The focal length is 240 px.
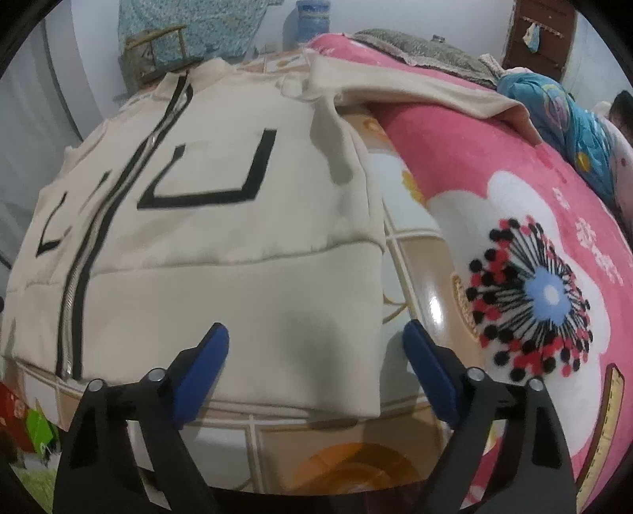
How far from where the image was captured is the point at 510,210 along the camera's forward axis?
14.9cm

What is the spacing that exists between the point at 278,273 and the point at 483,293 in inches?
5.60

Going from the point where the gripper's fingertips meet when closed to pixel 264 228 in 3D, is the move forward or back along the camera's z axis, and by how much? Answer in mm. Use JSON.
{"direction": "forward", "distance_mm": 34}

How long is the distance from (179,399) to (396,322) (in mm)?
109

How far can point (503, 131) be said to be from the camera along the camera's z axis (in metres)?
0.240

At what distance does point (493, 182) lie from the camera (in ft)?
0.545

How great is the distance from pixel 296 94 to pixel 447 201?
261mm

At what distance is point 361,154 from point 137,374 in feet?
0.743

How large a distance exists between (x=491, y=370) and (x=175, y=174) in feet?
1.049

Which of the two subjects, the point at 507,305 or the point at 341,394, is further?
the point at 507,305

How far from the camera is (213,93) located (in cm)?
31.6

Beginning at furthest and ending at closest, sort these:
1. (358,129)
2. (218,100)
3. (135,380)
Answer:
(218,100) → (358,129) → (135,380)

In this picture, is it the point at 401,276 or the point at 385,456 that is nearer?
the point at 385,456

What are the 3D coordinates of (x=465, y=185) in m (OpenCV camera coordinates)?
(0.133, -0.067, 0.176)

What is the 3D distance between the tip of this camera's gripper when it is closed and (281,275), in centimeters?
3.7

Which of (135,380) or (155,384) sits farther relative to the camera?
(135,380)

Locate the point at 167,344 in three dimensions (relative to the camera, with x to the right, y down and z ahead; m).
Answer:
(-0.091, 0.052, 0.127)

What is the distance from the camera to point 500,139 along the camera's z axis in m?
0.219

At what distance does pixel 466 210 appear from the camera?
0.167 metres

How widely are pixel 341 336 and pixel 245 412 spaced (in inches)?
2.83

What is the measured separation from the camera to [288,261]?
0.145m

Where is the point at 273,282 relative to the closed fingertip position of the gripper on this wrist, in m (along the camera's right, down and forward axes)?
(-0.024, -0.024, 0.011)

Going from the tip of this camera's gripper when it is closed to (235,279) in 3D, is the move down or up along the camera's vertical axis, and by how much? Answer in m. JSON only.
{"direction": "up", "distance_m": 0.025}

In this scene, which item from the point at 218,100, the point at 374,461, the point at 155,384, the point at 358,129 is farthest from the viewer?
the point at 218,100

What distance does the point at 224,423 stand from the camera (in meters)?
0.110

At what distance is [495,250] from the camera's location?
0.469 ft

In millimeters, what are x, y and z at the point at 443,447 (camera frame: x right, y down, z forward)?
(68, 97, 86)
